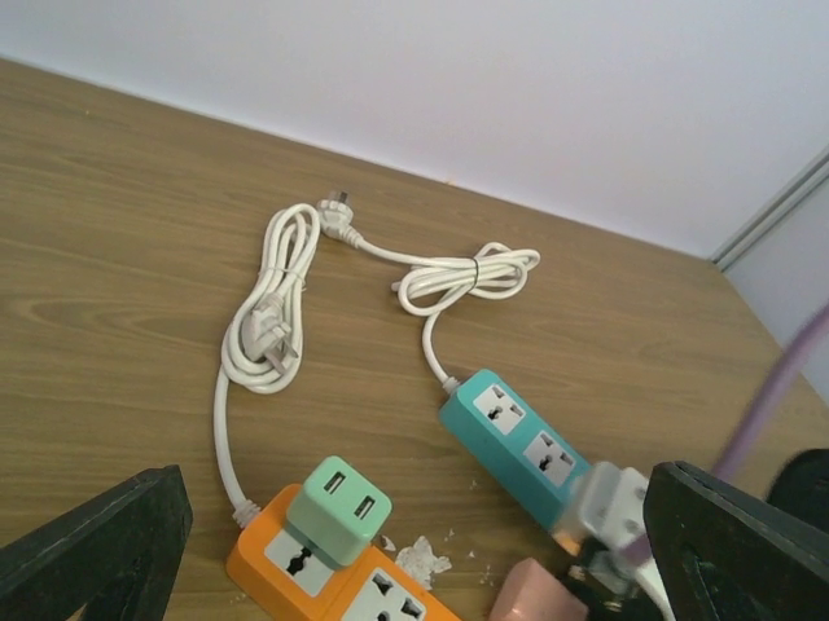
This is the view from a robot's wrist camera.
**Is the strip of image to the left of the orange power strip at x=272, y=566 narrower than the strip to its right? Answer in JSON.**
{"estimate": "yes"}

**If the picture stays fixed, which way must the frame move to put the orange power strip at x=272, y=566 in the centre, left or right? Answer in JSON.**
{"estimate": "left"}

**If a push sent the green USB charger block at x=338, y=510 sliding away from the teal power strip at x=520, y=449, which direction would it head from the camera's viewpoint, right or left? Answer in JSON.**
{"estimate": "left"}

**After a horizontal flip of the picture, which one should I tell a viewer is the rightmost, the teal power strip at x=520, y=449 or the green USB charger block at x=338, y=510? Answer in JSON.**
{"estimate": "the green USB charger block"}

